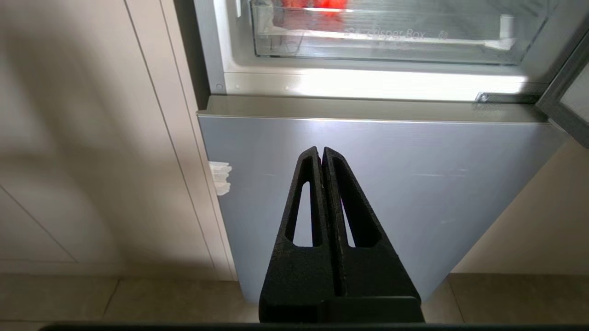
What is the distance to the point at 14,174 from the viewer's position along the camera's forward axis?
0.664 meters

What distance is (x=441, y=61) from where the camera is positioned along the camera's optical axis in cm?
49.7

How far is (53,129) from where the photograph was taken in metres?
0.575

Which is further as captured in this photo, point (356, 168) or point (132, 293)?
point (132, 293)

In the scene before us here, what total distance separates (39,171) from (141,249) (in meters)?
0.348

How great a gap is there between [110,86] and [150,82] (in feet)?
0.235

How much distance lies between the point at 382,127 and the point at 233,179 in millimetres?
279

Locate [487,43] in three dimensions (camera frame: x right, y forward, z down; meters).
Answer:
(0.304, 0.471, -0.196)

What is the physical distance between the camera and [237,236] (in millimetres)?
684

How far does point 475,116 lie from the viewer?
476mm

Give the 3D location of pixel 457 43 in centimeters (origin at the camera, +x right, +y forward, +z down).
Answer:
(26.0, 47.9, -19.9)

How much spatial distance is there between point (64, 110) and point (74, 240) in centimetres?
49.3

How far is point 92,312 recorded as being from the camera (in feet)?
3.017

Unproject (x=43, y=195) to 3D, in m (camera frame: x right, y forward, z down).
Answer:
(-0.609, 0.714, 0.068)

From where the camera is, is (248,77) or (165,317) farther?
(165,317)

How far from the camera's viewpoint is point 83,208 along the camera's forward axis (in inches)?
29.47

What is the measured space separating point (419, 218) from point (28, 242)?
3.487ft

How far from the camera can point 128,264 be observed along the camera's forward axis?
3.124ft

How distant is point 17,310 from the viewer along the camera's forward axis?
0.940 meters

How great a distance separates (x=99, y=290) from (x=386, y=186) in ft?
3.237
